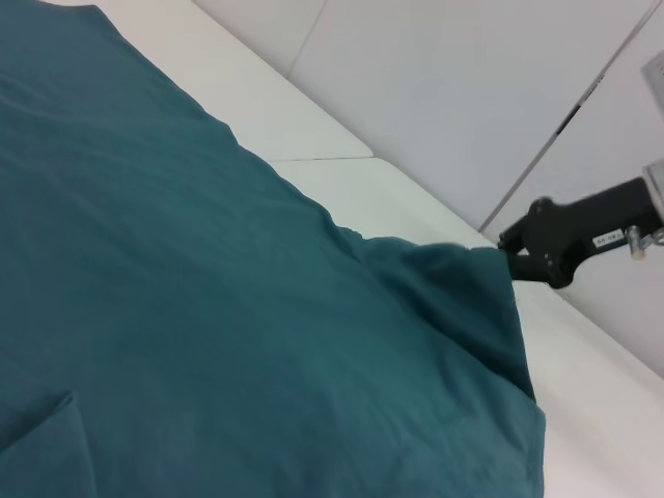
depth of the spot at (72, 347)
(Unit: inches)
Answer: 12.7
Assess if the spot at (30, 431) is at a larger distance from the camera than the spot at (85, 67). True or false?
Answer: false
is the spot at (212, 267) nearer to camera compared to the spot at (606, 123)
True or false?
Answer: true
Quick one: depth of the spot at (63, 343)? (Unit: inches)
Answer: 12.6
